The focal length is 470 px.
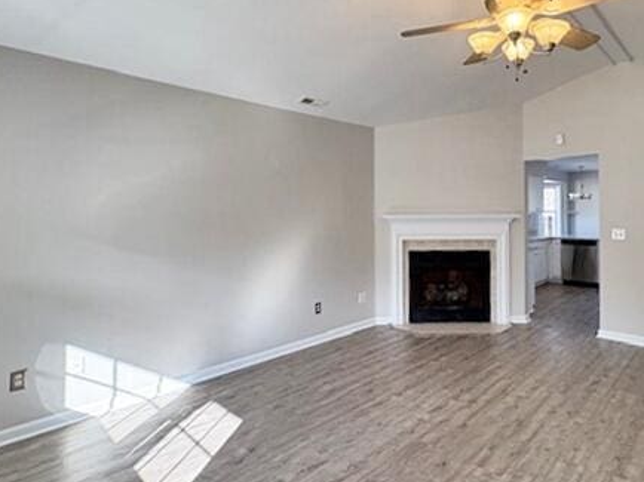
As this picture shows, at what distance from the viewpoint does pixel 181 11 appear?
2787 millimetres

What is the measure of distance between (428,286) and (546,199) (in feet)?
13.0

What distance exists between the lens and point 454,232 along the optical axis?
18.0 feet

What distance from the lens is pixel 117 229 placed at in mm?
3543

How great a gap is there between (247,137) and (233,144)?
0.16 m

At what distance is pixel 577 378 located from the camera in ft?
12.3

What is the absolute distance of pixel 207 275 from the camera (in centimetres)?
408

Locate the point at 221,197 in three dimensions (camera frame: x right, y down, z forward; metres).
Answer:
(-0.85, -0.39, 4.14)

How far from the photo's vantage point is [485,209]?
547cm

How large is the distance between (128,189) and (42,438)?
66.0 inches

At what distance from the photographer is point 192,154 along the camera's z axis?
392 cm

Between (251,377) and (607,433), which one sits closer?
(607,433)

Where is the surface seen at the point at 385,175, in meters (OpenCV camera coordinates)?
(0.79, -0.81, 5.65)

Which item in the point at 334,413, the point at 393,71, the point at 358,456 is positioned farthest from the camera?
the point at 393,71

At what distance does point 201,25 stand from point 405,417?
115 inches

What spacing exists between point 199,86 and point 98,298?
1785 mm

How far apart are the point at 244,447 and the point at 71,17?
271 cm

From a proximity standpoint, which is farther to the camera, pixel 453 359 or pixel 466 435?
pixel 453 359

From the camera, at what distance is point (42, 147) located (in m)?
3.18

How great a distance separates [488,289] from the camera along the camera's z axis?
5.60 m

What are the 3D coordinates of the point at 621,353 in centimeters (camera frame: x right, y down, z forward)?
(291, 109, 433)

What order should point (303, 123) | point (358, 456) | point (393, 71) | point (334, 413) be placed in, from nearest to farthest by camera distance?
point (358, 456) < point (334, 413) < point (393, 71) < point (303, 123)

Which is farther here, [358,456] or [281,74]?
[281,74]
